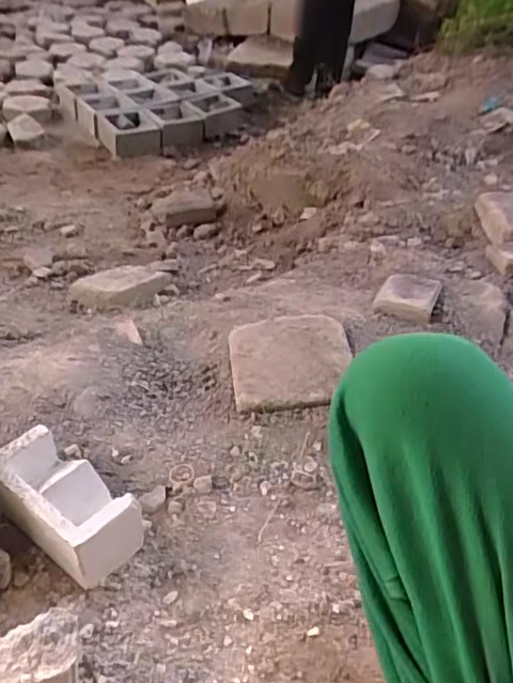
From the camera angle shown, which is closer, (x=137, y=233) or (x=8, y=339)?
(x=8, y=339)

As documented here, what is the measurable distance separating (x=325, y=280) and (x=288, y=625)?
80.2cm

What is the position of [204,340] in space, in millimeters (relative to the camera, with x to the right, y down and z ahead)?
(-97, 0, 1112)

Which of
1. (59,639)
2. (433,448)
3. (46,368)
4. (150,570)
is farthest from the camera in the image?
(46,368)

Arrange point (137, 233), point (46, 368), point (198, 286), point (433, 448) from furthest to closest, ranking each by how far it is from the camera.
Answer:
point (137, 233)
point (198, 286)
point (46, 368)
point (433, 448)

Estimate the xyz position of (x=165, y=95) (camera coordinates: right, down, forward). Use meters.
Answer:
(-0.362, -0.958, 2.440)

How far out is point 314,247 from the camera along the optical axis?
1.536m

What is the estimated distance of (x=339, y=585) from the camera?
725mm

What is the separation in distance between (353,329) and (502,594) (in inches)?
28.99

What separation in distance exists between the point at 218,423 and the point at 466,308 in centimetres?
51.8

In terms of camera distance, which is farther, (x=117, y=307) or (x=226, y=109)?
(x=226, y=109)

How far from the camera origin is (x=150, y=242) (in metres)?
1.825

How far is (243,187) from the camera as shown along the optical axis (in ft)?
6.160

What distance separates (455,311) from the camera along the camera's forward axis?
111.8 cm

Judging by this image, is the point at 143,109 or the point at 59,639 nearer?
the point at 59,639

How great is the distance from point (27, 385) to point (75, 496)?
308 millimetres

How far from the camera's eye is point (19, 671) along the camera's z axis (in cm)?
56.4

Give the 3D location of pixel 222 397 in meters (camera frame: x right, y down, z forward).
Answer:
(-0.055, 0.091, 0.971)

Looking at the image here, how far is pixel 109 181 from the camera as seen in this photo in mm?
2124

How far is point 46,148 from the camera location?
2230 mm

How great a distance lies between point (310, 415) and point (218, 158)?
4.975ft

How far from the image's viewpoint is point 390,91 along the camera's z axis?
6.618ft

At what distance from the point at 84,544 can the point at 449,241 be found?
110.7 cm
